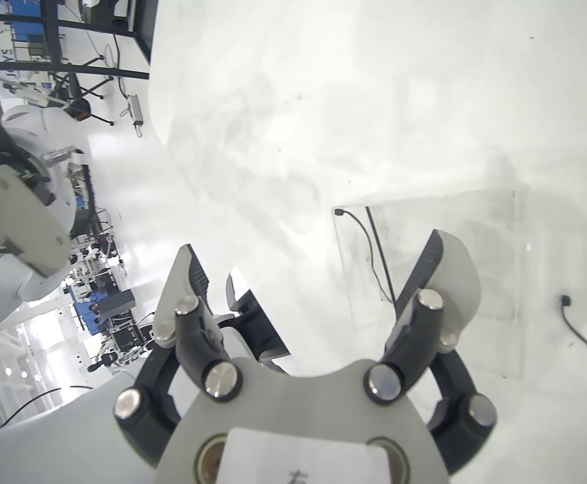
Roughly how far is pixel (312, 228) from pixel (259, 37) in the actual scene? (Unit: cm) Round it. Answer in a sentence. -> My estimate is 18 cm.
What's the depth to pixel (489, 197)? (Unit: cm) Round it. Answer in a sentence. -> Its depth is about 12 cm.
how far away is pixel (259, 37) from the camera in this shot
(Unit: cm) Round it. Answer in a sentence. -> Pixel (259, 37) sits about 19 cm away.
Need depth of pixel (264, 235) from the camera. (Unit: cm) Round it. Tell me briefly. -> Looks like 26 cm.
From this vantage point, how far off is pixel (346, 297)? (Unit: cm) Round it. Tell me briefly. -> 20 cm from the camera.
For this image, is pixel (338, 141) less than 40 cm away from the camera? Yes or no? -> yes
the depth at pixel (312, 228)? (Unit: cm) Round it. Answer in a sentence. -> Its depth is about 21 cm.
